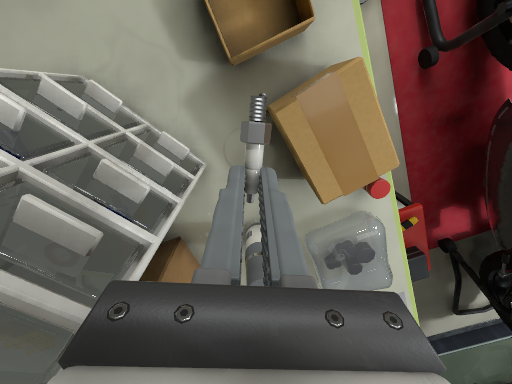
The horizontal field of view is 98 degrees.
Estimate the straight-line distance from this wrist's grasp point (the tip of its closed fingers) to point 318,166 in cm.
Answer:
11.6

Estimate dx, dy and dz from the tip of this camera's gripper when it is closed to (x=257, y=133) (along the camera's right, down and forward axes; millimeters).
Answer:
(4, -26, -23)

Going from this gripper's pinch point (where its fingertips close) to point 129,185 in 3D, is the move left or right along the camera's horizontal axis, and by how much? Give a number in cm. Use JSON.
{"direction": "left", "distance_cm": 9.6}

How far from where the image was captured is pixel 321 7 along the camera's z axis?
26.7cm

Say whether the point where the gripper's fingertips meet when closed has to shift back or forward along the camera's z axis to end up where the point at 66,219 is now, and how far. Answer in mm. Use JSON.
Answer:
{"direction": "back", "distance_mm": 54}

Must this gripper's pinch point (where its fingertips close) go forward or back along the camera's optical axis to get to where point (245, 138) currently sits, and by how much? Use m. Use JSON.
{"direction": "back", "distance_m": 0.020}

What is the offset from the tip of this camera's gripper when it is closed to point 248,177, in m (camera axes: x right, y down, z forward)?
(-0.002, 0.001, -0.009)

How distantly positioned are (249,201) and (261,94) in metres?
0.074

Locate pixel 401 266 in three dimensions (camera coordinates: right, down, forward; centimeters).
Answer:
(28.7, 14.7, 43.9)

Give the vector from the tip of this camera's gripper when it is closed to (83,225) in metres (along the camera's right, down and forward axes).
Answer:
(-0.088, 0.029, -0.051)

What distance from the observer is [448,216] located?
1287 millimetres

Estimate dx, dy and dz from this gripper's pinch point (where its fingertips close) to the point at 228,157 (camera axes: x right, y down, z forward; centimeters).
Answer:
(-3.9, -4.1, 17.2)

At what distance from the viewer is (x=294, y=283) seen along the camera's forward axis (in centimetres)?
7.4

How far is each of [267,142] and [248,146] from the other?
1.3 cm

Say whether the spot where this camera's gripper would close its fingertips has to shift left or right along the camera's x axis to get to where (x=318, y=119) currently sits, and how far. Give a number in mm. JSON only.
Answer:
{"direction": "right", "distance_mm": 69}

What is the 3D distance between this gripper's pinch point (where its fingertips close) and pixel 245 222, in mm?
230

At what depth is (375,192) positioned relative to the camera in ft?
1.067

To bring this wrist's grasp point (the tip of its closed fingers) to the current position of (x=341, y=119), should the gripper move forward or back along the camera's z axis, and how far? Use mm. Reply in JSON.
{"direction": "forward", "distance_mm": 66}

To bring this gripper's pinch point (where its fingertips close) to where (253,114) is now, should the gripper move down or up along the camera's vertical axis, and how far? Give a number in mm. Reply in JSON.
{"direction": "up", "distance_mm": 39}
